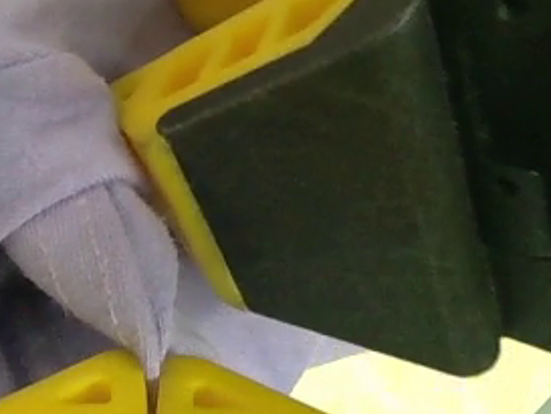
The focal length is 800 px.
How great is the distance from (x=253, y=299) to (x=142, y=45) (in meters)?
0.06

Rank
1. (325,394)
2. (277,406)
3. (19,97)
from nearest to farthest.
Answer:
(277,406)
(19,97)
(325,394)

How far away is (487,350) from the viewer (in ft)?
0.38

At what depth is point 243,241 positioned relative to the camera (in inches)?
4.36

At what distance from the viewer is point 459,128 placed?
9.4cm

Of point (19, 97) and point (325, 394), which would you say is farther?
point (325, 394)

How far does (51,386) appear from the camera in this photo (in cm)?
8.2

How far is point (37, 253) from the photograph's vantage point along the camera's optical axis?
9.5 centimetres

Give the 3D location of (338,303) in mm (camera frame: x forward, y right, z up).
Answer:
(114, 8, -13)

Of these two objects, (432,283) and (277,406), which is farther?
(432,283)

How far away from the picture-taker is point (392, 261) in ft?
0.34

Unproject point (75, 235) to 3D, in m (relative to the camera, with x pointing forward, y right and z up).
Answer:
(0.095, -0.024, -0.003)

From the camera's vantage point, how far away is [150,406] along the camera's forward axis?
8.1 cm

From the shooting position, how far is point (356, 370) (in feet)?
0.80

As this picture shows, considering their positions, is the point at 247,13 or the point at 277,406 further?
the point at 247,13

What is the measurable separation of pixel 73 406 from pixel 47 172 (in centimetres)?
3.1

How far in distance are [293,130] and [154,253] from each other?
0.02m

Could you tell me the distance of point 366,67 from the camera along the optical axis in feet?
0.28

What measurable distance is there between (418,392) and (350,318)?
0.471 feet

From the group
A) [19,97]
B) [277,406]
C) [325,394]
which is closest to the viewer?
[277,406]

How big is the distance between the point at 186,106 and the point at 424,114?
0.03m

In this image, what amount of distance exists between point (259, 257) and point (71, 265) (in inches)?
1.11

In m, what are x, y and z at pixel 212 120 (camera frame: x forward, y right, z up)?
(0.096, -0.008, 0.010)
